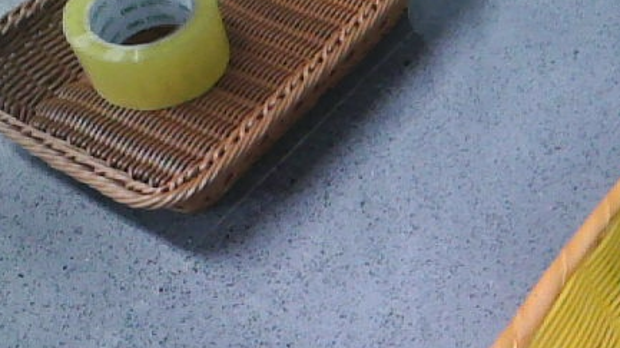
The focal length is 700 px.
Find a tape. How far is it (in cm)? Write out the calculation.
Pixel: (159, 47)
Endpoints: (78, 59), (219, 12)
Apparent span = √((219 - 78)² + (59 - 12)²) = 149 px
Physical span ≈ 10.6 cm
Distance from the camera = focal length × physical span / apparent span = 700 × 10.6 / 149 = 49.8 cm
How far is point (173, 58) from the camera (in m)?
0.50
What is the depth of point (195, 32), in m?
0.51
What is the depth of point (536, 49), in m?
0.57
